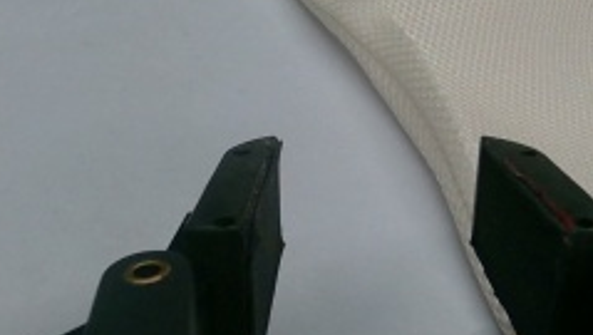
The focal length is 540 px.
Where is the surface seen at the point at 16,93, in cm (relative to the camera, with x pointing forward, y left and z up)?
(23.9, 12.1, 3.3)

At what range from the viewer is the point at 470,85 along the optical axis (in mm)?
252

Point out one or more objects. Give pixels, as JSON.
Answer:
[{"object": "mesh laundry bag", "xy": [549, 16]}]

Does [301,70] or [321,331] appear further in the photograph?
[301,70]

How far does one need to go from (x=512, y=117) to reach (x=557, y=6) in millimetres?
94

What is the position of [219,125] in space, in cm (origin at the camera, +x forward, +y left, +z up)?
(23.5, 3.3, 1.8)

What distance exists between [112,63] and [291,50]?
8.5 centimetres

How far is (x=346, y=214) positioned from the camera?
0.209m

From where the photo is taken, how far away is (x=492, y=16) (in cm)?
27.9

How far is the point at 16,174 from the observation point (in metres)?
0.212

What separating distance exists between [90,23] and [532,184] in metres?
0.248

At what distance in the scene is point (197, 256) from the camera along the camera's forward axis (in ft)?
0.247

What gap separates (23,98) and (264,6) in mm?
129

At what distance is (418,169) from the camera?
0.226 metres

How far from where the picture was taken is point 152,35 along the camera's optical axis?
270 millimetres

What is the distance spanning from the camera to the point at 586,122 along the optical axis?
9.86 inches

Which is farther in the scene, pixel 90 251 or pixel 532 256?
pixel 90 251
